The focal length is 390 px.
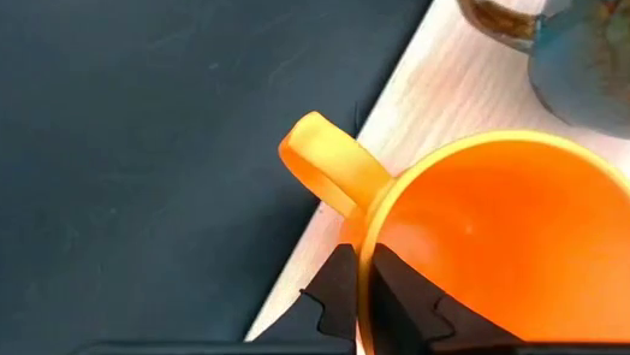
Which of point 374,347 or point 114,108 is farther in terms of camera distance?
point 114,108

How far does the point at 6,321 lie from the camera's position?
21.4 centimetres

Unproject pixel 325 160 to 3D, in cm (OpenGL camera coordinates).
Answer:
(0.3, 0.5, -12.0)

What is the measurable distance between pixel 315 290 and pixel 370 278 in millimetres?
19

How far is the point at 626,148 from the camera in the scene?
20.8cm

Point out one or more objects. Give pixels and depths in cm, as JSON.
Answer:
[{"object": "handle", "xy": [322, 159], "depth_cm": 12.0}]

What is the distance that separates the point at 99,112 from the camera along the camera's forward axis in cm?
23.1

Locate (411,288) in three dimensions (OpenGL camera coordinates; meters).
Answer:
(0.019, -0.022, -0.075)

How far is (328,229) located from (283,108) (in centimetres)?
8.7

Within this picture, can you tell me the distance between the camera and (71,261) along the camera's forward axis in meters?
0.220

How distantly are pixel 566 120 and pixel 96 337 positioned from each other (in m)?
0.275

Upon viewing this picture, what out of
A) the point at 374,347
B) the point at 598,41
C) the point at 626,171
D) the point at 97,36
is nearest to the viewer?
the point at 374,347

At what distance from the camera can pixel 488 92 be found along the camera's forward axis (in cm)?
20.6

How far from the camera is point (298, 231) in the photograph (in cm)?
23.5

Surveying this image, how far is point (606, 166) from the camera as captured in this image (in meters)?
0.108

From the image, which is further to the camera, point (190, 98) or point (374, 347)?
point (190, 98)

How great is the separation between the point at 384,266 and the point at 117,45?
0.733 feet

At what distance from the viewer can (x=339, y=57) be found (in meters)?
0.249
